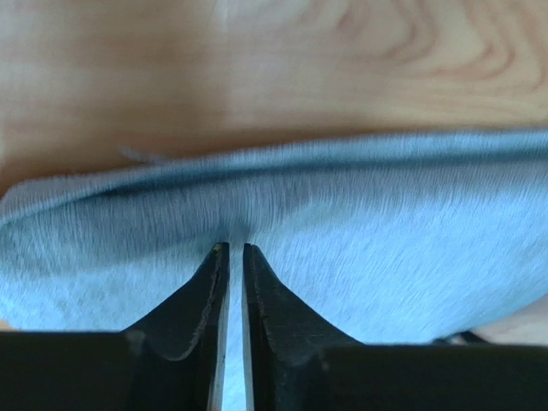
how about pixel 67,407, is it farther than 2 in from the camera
Nope.
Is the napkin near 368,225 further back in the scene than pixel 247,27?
Yep.
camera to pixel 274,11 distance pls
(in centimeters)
It's roughly 9.4 cm from the lens.
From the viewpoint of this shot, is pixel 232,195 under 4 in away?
Nope.
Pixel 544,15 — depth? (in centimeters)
The camera is 11.7 cm from pixel 544,15.
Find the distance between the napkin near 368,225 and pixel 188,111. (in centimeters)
I'd say 7.7 cm.
